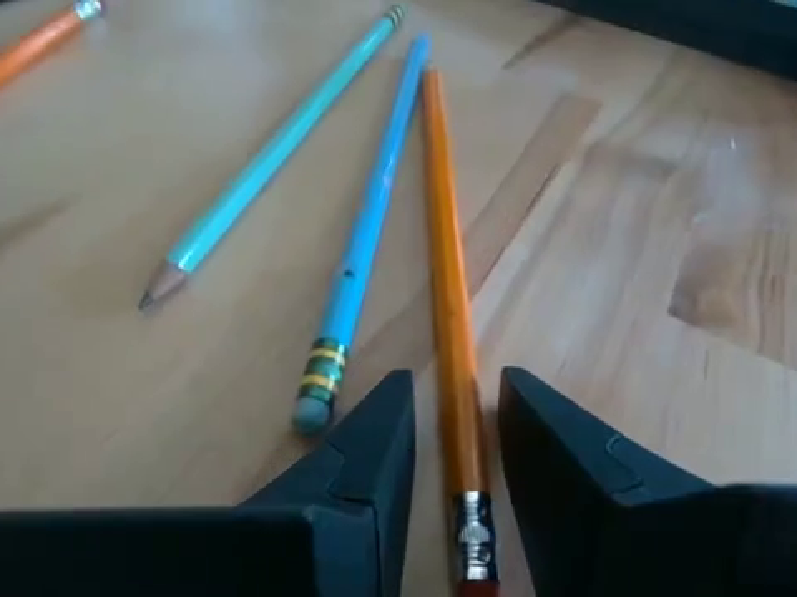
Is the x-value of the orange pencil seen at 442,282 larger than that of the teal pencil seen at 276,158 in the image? yes
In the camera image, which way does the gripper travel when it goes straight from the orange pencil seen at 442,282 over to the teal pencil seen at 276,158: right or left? left
